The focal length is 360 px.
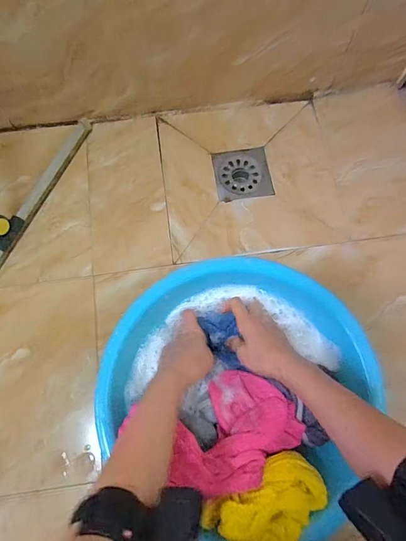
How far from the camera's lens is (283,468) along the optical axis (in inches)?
15.95

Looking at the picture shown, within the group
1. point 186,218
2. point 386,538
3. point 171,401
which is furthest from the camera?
point 186,218

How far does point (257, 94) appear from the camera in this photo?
2.247 ft

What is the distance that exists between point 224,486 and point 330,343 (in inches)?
8.83

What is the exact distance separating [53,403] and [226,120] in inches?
22.40

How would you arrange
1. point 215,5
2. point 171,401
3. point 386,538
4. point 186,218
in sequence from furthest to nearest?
point 186,218, point 215,5, point 171,401, point 386,538

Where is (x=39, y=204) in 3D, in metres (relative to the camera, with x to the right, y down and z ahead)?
(-0.278, -0.113, 0.613)

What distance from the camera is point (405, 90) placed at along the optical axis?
673mm

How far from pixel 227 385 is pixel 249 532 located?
16.4 cm

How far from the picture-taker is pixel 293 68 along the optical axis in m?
0.63

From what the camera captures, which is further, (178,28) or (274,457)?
(178,28)

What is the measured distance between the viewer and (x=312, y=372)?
1.340ft

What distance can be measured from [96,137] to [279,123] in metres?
0.34

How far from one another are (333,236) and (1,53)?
577 mm

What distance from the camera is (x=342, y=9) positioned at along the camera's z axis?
531 mm

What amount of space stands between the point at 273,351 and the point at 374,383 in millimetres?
133

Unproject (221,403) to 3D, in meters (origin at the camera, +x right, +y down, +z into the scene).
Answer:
(0.024, 0.174, 0.469)

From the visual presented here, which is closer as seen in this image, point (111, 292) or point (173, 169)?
point (111, 292)

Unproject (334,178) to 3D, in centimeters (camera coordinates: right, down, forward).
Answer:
(23.0, -16.2, 63.3)

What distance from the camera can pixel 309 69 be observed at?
25.07 inches

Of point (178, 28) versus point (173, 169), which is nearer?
point (178, 28)

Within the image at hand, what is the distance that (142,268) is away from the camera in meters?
0.59

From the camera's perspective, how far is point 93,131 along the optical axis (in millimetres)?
665
